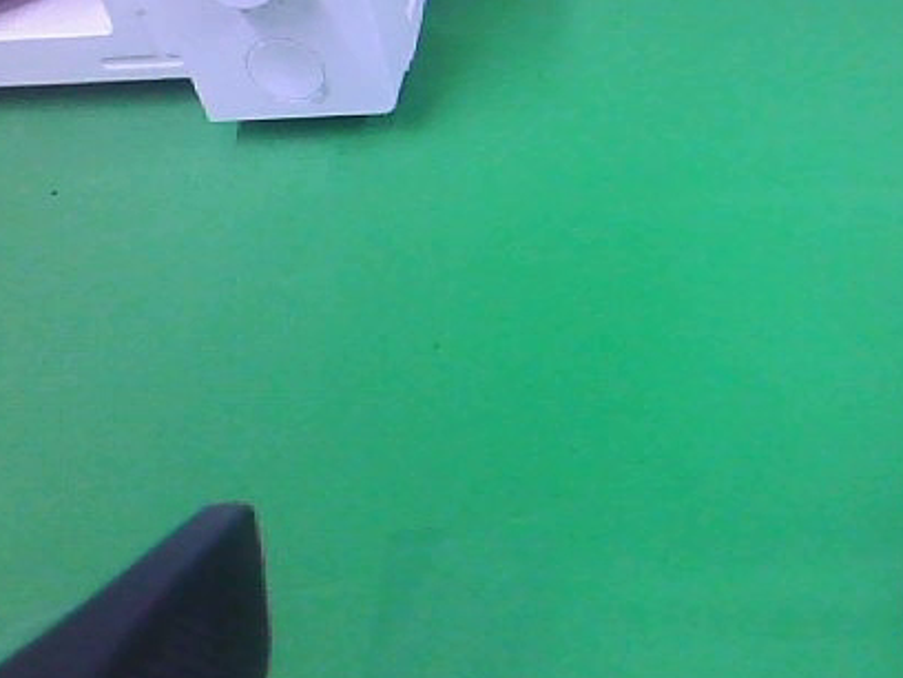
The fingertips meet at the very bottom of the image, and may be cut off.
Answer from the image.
<question>What distance is the round flush button at (286,67) from the robot's fingertips? A rough figure will do. Spell it out.</question>
<answer>Forty-three centimetres.</answer>
